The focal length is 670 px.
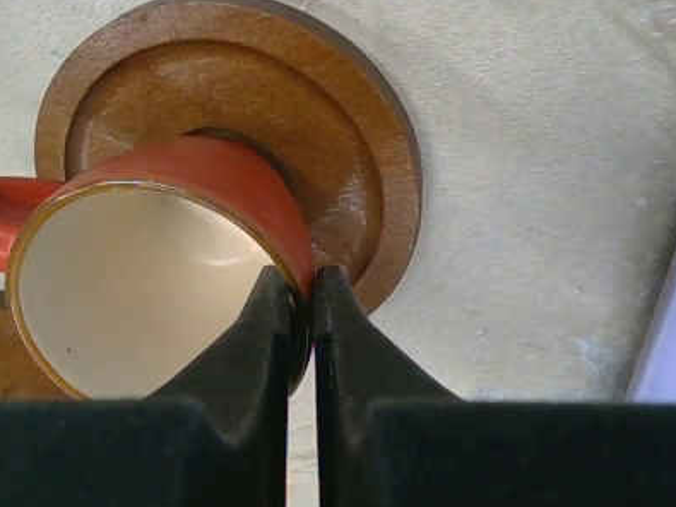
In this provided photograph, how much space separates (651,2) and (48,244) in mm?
143

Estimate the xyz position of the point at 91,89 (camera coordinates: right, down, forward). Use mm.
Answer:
(-65, -43, 172)

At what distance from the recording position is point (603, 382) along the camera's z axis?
0.216 meters

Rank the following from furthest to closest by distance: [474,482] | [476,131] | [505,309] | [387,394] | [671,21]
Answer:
[505,309] > [476,131] > [671,21] > [387,394] > [474,482]

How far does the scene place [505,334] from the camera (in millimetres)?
211

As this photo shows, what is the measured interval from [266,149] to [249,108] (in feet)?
0.040

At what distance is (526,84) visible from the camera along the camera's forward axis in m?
0.166

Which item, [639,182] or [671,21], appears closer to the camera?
[671,21]

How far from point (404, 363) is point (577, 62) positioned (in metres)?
0.105

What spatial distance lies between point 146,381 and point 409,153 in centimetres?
8.5

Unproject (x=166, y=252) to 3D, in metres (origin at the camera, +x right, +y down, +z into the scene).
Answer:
(-0.045, 0.000, 0.173)

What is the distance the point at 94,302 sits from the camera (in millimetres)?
156

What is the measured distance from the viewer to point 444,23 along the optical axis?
0.525ft

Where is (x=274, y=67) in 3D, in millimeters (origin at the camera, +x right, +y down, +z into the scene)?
(-16, -46, 163)

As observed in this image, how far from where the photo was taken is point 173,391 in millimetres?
83

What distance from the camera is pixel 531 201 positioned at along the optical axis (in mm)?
184

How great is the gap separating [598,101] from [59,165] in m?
0.145

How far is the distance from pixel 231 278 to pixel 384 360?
95mm

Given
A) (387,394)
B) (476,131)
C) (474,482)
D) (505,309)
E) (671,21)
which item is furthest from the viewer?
(505,309)

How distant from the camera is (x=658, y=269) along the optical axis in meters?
0.191

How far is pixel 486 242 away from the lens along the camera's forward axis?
0.633 ft

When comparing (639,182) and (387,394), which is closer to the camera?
(387,394)

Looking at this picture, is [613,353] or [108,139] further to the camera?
[613,353]
